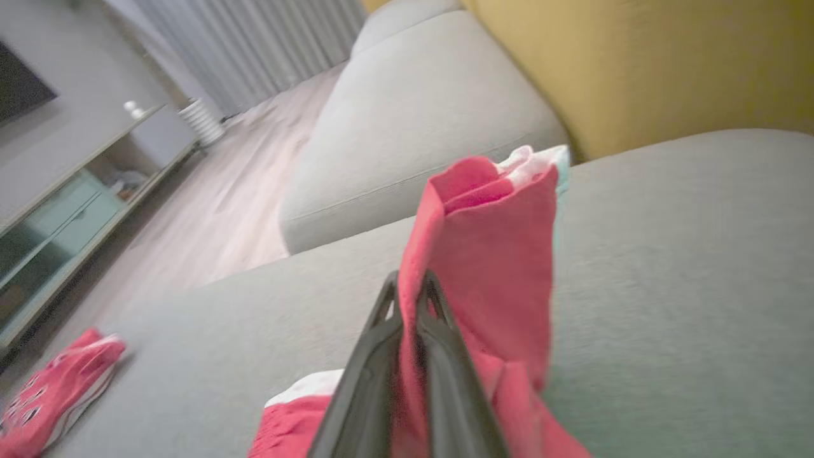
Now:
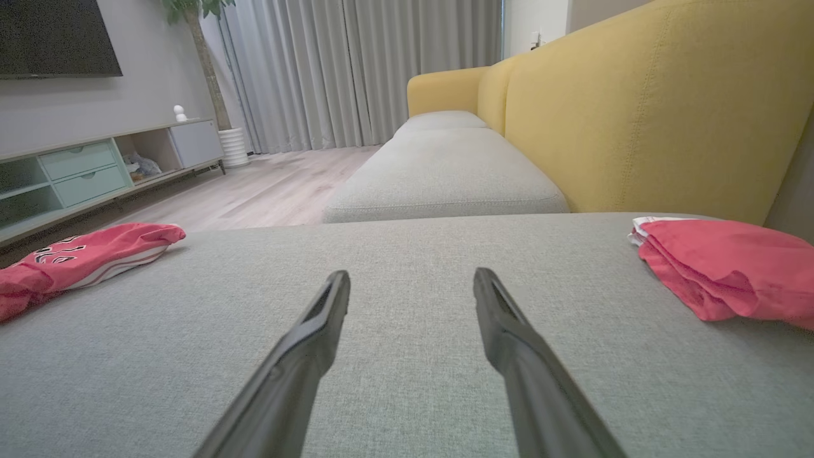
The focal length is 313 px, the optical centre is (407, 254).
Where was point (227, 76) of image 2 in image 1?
[162, 43]
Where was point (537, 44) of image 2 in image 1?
out of view
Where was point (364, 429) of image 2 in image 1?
out of view
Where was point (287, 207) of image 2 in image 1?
[272, 180]
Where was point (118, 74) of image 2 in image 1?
[52, 96]
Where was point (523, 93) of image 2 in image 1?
out of view
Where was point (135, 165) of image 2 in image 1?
[118, 184]
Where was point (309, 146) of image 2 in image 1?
[277, 89]
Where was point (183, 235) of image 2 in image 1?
[122, 348]
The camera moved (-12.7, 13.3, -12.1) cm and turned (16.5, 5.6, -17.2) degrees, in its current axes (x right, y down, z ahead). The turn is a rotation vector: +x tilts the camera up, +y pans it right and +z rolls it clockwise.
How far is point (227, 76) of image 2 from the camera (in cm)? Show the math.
Match in image 1: (162, 43)
Lens distortion: too large to triangulate
Depth: about 353.0 cm
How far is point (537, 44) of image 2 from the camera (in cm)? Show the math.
Match in image 1: out of view, so can't triangulate
Depth: about 198.4 cm
